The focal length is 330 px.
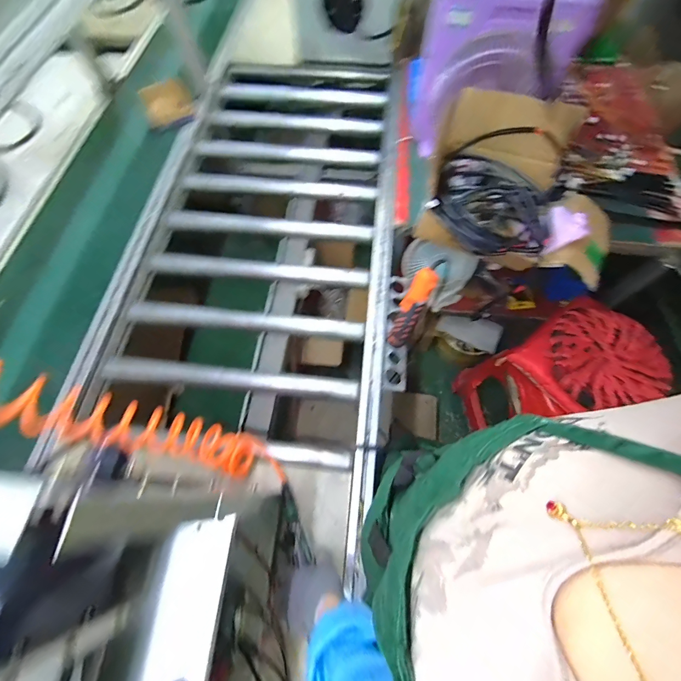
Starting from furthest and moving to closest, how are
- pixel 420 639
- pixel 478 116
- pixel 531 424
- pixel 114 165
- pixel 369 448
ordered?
pixel 114 165, pixel 478 116, pixel 369 448, pixel 531 424, pixel 420 639

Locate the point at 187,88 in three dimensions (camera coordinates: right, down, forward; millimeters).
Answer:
(-480, -790, 1036)

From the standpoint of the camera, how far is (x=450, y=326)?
132.6 cm

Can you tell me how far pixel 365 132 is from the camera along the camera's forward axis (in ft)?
3.497

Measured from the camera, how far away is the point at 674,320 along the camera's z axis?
1046mm

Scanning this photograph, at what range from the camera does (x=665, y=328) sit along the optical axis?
1.067m

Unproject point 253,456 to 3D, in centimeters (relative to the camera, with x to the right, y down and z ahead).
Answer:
(-16.8, 22.3, 63.5)

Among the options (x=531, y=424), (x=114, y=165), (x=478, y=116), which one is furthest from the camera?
(x=114, y=165)

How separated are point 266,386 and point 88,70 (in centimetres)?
119.1

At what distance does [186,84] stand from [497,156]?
0.953 metres

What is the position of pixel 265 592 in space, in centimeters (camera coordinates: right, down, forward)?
(-12.4, 41.7, 54.6)

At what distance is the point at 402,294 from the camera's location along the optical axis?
810mm

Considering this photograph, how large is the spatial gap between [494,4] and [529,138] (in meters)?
0.257

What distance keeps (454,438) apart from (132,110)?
1.604m

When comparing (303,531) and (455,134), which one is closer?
(303,531)

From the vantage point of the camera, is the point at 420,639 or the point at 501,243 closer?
the point at 420,639

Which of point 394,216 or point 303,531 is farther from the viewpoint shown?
point 394,216

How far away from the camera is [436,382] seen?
4.524 feet

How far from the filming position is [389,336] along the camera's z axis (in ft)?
2.458

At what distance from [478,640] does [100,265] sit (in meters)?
1.149

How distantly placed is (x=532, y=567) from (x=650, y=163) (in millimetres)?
1190

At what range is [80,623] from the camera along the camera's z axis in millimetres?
276

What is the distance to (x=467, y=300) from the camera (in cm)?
117.7
